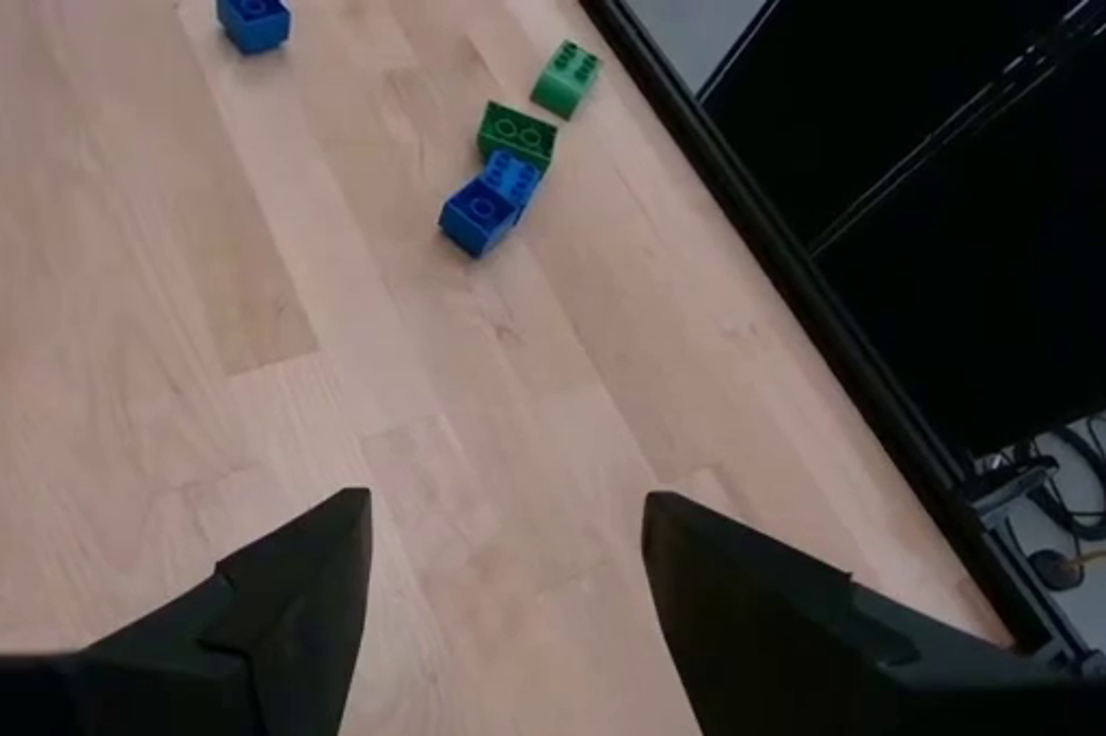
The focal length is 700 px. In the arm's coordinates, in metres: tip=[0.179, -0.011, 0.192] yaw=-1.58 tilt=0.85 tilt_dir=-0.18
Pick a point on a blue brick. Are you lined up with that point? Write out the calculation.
Blue brick: at (513, 175)
Spot straight below the gripper: (378, 660)
Offset right in the image ≈ 0.063 m
Offset up in the image ≈ 0.269 m
Image right, in the arm's axes = (cos(yaw), sin(yaw)) = (cos(-1.58), sin(-1.58)) = (-0.009, -1.000)
Image up, in the arm's axes = (-sin(yaw), cos(yaw)) = (1.000, -0.009)
Move = offset right × image right + offset up × image up = 0.063 × (-0.009, -1.000) + 0.269 × (1.000, -0.009) = (0.268, -0.065) m
Goal = tip + move = (0.179, -0.011) + (0.268, -0.065) = (0.447, -0.076) m
Length of the move = √(0.268² + (-0.065)²) = 0.276 m
Lined up (within 0.02 m)? 0.276 ≥ 0.02, so no
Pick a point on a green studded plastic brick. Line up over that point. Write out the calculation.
Green studded plastic brick: at (517, 132)
Spot straight below the gripper: (378, 660)
Offset right in the image ≈ 0.068 m
Offset up in the image ≈ 0.309 m
Image right, in the arm's axes = (cos(yaw), sin(yaw)) = (cos(-1.58), sin(-1.58)) = (-0.009, -1.000)
Image up, in the arm's axes = (-sin(yaw), cos(yaw)) = (1.000, -0.009)
Move = offset right × image right + offset up × image up = 0.068 × (-0.009, -1.000) + 0.309 × (1.000, -0.009) = (0.308, -0.071) m
Goal = tip + move = (0.179, -0.011) + (0.308, -0.071) = (0.487, -0.082) m
Length of the move = √(0.308² + (-0.071)²) = 0.316 m
Already lined up (within 0.02 m)? 0.316 ≥ 0.02, so no
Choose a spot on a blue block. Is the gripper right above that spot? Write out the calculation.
Blue block: at (478, 216)
Spot straight below the gripper: (378, 660)
Offset right in the image ≈ 0.041 m
Offset up in the image ≈ 0.229 m
Image right, in the arm's axes = (cos(yaw), sin(yaw)) = (cos(-1.58), sin(-1.58)) = (-0.009, -1.000)
Image up, in the arm's axes = (-sin(yaw), cos(yaw)) = (1.000, -0.009)
Move = offset right × image right + offset up × image up = 0.041 × (-0.009, -1.000) + 0.229 × (1.000, -0.009) = (0.229, -0.043) m
Goal = tip + move = (0.179, -0.011) + (0.229, -0.043) = (0.408, -0.054) m
Length of the move = √(0.229² + (-0.043)²) = 0.233 m
Lined up (within 0.02 m)? 0.233 ≥ 0.02, so no
